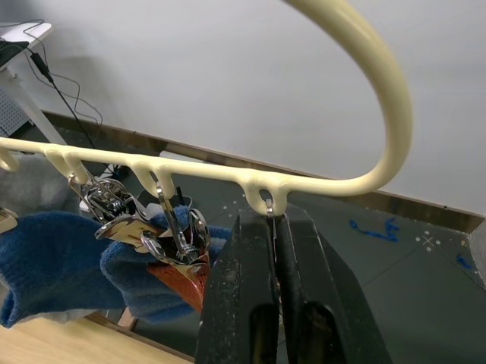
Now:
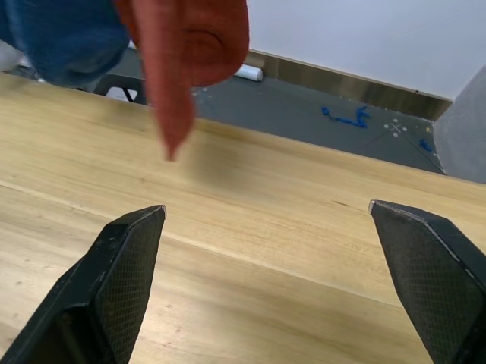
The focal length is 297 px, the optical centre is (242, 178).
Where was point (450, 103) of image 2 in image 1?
[482, 219]
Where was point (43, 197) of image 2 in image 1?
out of view
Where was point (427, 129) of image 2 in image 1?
[463, 242]
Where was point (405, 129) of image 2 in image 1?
[438, 242]
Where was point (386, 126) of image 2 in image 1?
[417, 239]
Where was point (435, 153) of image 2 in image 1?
[476, 271]
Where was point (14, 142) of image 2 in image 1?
out of view
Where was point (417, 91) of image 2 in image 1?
[445, 207]
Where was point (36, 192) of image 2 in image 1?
out of view
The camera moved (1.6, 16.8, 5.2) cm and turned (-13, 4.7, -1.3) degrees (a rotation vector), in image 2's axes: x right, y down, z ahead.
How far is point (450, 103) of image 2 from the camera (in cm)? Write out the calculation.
Same point in image 1: (482, 219)
Lens distortion: too large to triangulate
Depth by eye: about 93.3 cm
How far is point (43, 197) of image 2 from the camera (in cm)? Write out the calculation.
Same point in image 1: out of view, so can't triangulate
Depth by eye: about 21.4 cm
